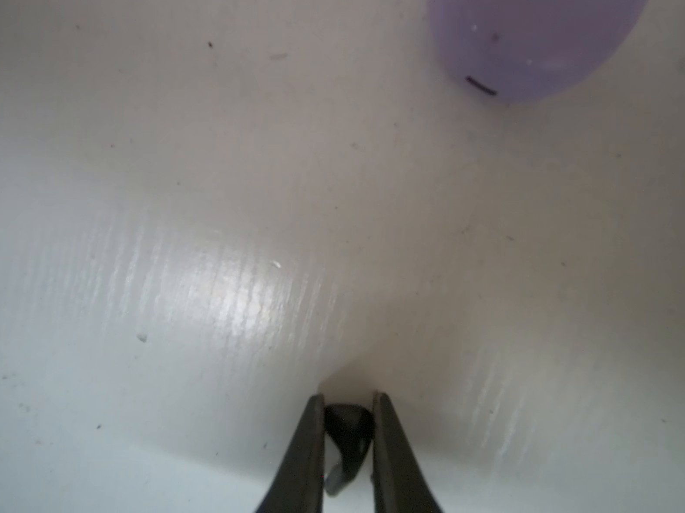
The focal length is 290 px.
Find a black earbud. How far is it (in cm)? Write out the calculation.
Position in the image: (346, 427)
Edge pixels: (349, 404), (349, 484)
Size in the image = 484 - 404 = 80 px
Physical size ≈ 2.7 cm
Distance from the camera = focal length · physical size / size in the image = 290 · 2.7 / 80 = 9.8 cm
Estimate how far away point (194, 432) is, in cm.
9.5
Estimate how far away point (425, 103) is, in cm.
8.1
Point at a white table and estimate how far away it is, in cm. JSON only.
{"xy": [190, 216], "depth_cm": 8.5}
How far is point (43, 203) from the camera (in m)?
0.084
